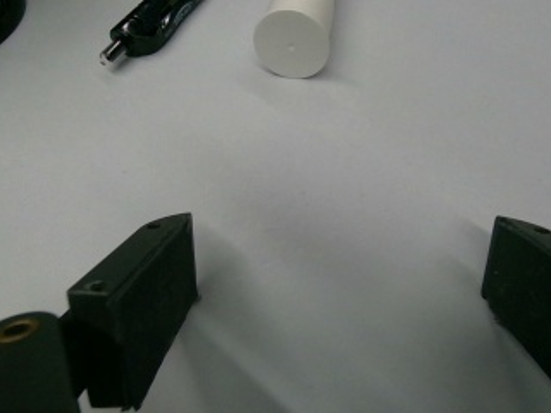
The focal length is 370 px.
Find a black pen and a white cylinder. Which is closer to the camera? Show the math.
Black pen: pixel (142, 33), depth ~ 14.2 cm
White cylinder: pixel (293, 28), depth ~ 12.2 cm
Depths: 12.2 < 14.2
Answer: white cylinder
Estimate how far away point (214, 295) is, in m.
0.093
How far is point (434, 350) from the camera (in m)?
0.093
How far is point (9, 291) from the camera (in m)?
0.092
